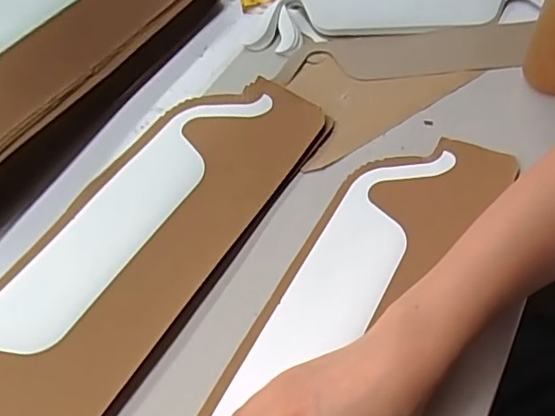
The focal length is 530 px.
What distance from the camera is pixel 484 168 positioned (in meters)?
0.456

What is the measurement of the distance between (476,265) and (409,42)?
338mm

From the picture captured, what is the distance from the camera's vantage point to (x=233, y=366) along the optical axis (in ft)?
1.267

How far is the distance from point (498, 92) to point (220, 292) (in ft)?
1.108

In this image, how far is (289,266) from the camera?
422 millimetres

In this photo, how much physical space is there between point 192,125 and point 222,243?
0.115 metres

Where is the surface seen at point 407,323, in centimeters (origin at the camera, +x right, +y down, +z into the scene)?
(8.0, 7.1, 31.4)

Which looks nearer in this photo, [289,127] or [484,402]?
[484,402]

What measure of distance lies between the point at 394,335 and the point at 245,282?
150mm

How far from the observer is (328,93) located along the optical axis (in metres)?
0.534

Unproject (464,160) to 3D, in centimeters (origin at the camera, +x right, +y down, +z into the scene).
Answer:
(17.0, -4.2, 46.1)

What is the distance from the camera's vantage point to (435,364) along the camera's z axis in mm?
299

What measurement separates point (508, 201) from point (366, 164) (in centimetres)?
14.6

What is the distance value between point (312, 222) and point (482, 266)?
16.7cm

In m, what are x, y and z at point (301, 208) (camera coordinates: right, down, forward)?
(0.023, 0.002, 0.462)

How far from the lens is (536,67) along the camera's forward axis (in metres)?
0.473

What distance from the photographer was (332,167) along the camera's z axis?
1.578 feet

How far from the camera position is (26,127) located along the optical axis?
0.501 metres

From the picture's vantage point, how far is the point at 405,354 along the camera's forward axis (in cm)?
30.2
